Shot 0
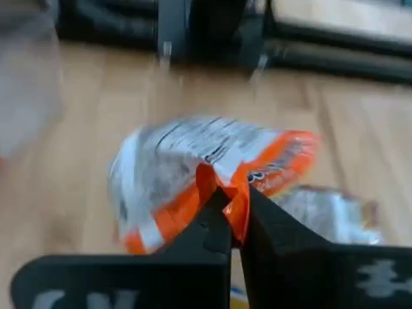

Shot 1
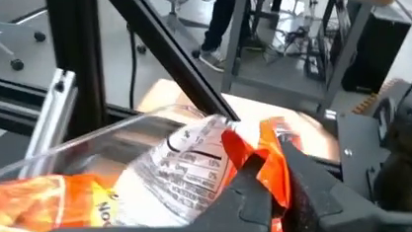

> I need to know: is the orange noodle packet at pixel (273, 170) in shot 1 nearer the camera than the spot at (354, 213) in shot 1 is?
no
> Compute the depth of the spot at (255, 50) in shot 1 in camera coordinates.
85.5 inches
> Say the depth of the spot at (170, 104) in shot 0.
11.5 inches
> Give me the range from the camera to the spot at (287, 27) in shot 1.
96.4 inches
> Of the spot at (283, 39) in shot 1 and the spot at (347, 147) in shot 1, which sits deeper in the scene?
the spot at (283, 39) in shot 1
